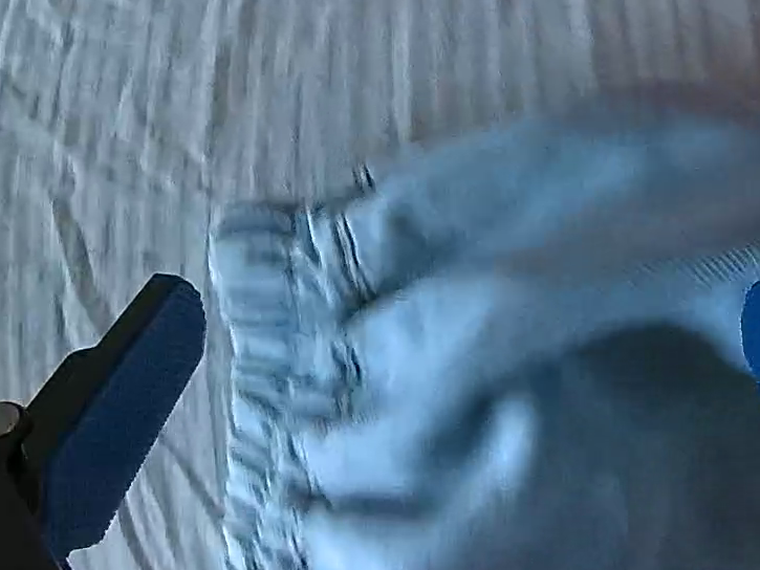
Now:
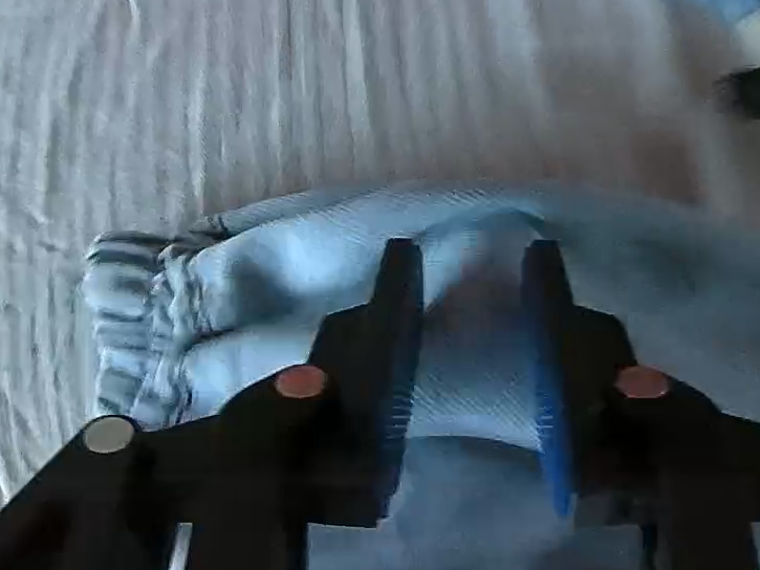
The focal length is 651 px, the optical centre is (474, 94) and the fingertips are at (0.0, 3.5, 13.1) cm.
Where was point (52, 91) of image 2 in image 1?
[219, 17]
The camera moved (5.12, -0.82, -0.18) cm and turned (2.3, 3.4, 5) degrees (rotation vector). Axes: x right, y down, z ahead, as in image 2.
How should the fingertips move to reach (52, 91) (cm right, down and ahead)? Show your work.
Same point in image 1: (219, 17)
Lens distortion: too large to triangulate
Depth ~ 18.8 cm
Right of the camera ~ -14.3 cm
Down from the camera ~ -0.1 cm
Offset = (right, down, depth) - fingertips = (-14.3, -0.1, 18.8) - (0.0, 3.5, 13.1) = (-14.3, -3.6, 5.7) cm
Between the fingers? no
